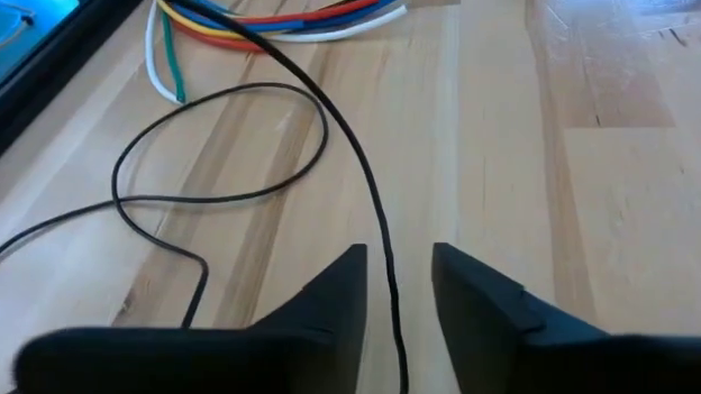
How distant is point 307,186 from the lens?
0.542 feet

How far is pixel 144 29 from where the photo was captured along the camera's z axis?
0.945ft

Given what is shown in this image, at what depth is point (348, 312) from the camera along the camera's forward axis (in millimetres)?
69

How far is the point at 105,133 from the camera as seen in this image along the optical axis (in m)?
0.217

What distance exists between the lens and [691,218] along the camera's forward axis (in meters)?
0.124

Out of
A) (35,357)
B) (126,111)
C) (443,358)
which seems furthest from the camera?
(126,111)

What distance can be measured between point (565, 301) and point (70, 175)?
0.244 metres

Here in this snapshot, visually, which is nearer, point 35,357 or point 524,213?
point 35,357

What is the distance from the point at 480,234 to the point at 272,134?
4.51 inches

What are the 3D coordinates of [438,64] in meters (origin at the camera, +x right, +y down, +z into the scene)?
(0.048, -0.073, 0.198)

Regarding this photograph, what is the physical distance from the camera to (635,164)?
141mm

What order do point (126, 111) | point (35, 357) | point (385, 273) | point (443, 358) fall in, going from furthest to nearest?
point (126, 111) > point (385, 273) > point (443, 358) > point (35, 357)

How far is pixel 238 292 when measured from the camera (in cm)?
14.1

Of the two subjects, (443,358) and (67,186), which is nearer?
(443,358)

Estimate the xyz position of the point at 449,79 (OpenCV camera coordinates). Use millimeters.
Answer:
(52, -62, 189)

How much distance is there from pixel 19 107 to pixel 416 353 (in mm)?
288

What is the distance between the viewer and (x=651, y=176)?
0.136 metres

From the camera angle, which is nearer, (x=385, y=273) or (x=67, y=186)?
(x=385, y=273)

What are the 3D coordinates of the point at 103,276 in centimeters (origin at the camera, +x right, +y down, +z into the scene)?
(-10.6, 3.4, 15.7)

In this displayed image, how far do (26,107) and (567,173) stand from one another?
0.320 m

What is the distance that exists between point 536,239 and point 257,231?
11.0 centimetres

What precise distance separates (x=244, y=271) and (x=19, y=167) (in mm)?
170

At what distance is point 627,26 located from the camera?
0.614 feet
